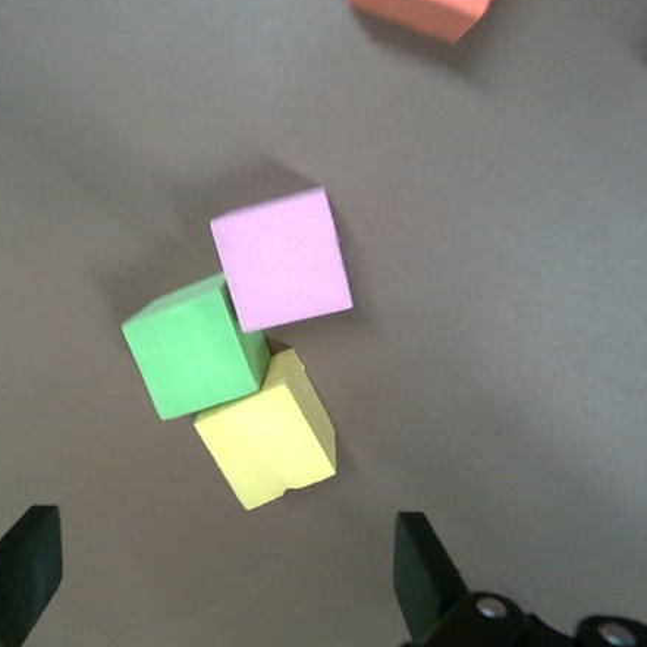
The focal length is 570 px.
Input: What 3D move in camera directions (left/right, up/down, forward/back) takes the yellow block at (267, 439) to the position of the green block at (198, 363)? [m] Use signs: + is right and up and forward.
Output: -0.038, 0.043, -0.005
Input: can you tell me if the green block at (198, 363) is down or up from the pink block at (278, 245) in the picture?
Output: down
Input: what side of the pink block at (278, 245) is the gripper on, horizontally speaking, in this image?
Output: left
